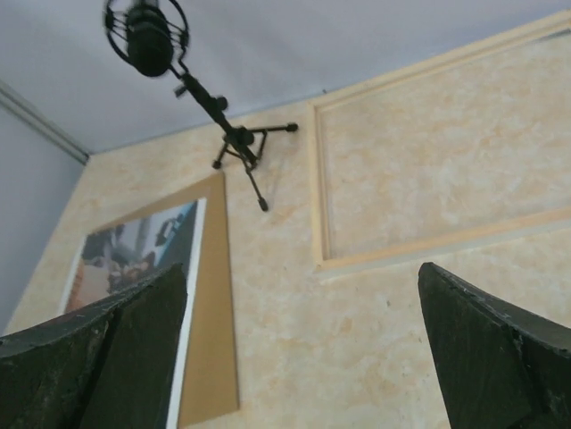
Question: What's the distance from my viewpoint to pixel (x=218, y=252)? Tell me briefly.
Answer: The estimated depth of pixel (x=218, y=252) from the camera is 24.2 inches.

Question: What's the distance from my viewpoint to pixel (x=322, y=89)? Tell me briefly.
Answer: The estimated depth of pixel (x=322, y=89) from the camera is 28.8 inches.

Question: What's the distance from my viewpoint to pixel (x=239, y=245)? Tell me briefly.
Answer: The estimated depth of pixel (x=239, y=245) from the camera is 23.8 inches.

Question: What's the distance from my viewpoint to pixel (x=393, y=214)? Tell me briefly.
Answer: The estimated depth of pixel (x=393, y=214) from the camera is 20.3 inches.

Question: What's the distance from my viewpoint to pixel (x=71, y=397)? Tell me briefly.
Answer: The estimated depth of pixel (x=71, y=397) from the camera is 3.1 inches.

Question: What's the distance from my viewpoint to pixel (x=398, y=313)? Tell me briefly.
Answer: The estimated depth of pixel (x=398, y=313) from the camera is 17.4 inches.

